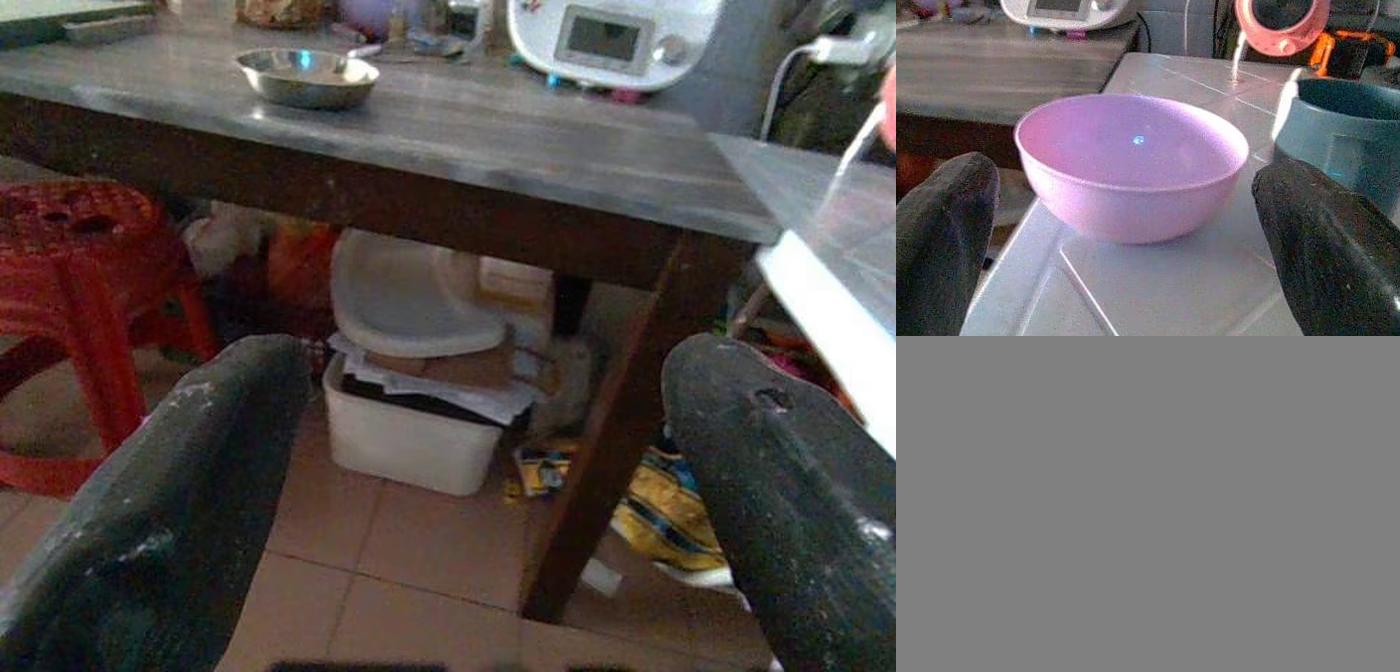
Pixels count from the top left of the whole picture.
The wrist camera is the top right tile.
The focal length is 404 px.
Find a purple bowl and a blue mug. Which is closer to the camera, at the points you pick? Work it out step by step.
Purple bowl: pixel (1130, 162), depth ≈ 29.3 cm
Blue mug: pixel (1345, 141), depth ≈ 20.5 cm
Compare the depths: 20.5 < 29.3
Closer: blue mug
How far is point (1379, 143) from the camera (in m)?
0.201
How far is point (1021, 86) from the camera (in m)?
0.514
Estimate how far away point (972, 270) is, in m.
0.083
